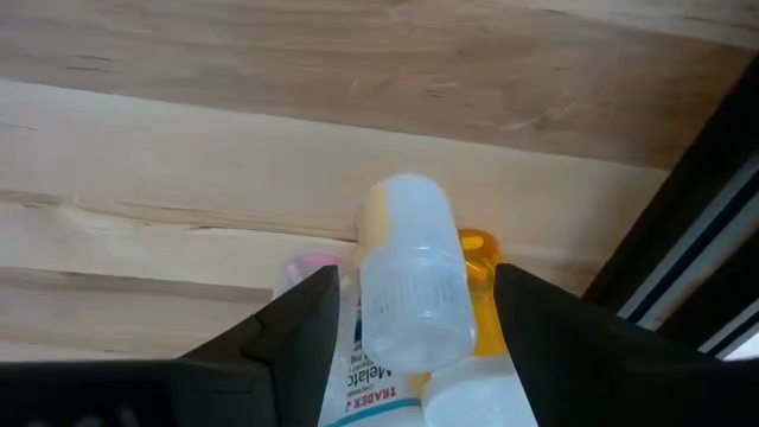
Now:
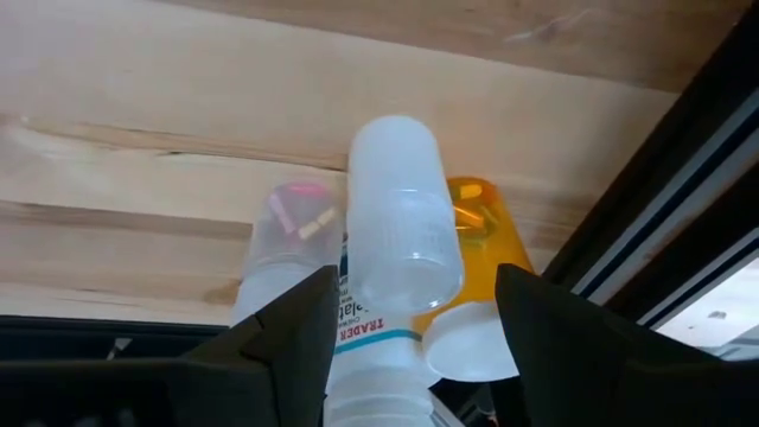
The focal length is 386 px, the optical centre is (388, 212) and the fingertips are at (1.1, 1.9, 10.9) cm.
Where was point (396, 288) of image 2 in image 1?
[409, 346]
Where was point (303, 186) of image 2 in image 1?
[318, 256]
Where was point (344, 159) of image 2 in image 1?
[355, 231]
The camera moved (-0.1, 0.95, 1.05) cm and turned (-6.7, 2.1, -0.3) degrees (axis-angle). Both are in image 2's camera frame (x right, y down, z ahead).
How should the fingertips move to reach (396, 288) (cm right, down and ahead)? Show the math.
Same point in image 1: (409, 346)
Lens distortion: small
Without the rotation = (409, 346) rotated by (6.7, -2.1, 0.3) degrees = (394, 297)
Disparity in y = 297 - 288 = 9 px, too small to triangulate
Estimated depth: about 10.0 cm
Right of the camera = (x - centre x) * depth / focal length = (396 - 388) * 10.0 / 386 = 0.2 cm
Down from the camera = (y - centre y) * depth / focal length = (288 - 212) * 10.0 / 386 = 2.0 cm
Offset = (right, down, depth) - fingertips = (0.2, 2.0, 10.0) - (1.1, 1.9, 10.9) = (-0.9, 0.1, -0.9) cm
Between the fingers? yes
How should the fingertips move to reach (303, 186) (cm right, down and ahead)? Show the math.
Same point in image 1: (318, 256)
Lens distortion: small
Without the rotation = (318, 256) rotated by (6.7, -2.1, 0.3) degrees = (304, 210)
Disparity in y = 210 - 186 = 24 px
Pixels from centre = 210 - 212 = -2 px
Depth = (focal length * move down - pixels from centre * move ahead) / disparity = (386 * 0.95 - (-2) * 1.05) / 24 = (366.7 - (-2.1)) / 24 = 368.8 / 24 = 15.4 cm
Right of the camera = (x - centre x) * depth / focal length = (303 - 388) * 15.4 / 386 = -3.4 cm
Down from the camera = (y - centre y) * depth / focal length = (186 - 212) * 15.4 / 386 = -1.0 cm
Offset = (right, down, depth) - fingertips = (-3.4, -1.0, 15.4) - (1.1, 1.9, 10.9) = (-4.5, -2.9, 4.5) cm
Between the fingers? no
